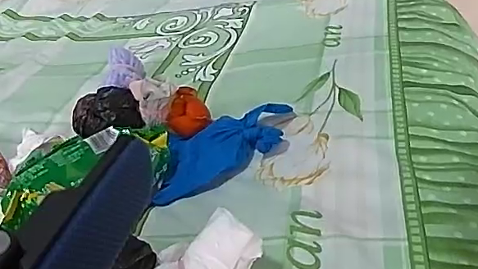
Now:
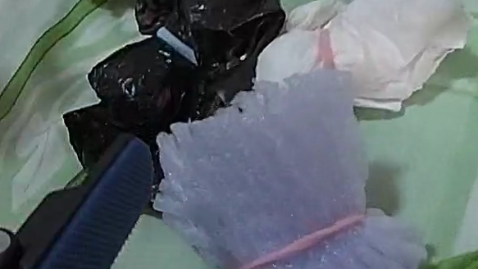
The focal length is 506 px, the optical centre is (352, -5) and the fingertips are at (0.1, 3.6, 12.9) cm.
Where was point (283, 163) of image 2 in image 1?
out of view
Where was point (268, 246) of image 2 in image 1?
out of view
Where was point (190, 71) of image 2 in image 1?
out of view
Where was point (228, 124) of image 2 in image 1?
out of view
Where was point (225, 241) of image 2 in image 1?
out of view
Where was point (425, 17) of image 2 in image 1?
[234, 245]
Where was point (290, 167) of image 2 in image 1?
out of view
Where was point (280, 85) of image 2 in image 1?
out of view
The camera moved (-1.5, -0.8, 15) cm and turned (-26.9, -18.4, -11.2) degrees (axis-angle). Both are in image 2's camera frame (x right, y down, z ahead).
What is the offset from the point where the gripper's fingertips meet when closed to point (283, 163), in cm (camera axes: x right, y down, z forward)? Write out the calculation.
In image 1: out of view, so can't triangulate
Depth by eye: about 12.8 cm
Right of the camera: about -1.8 cm
Down from the camera: about 4.4 cm
Offset = (right, down, depth) - fingertips = (-1.8, 4.4, 12.8) - (0.1, 3.6, 12.9) = (-1.9, 0.8, -0.1) cm
Would the fingertips close on that exact spot? yes
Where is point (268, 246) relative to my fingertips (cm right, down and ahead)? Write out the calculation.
In image 1: out of view, so can't triangulate
Depth by eye: about 12.2 cm
Right of the camera: about -2.2 cm
Down from the camera: about 6.7 cm
Offset = (right, down, depth) - fingertips = (-2.2, 6.7, 12.2) - (0.1, 3.6, 12.9) = (-2.3, 3.1, -0.7) cm
Would the fingertips close on that exact spot? no
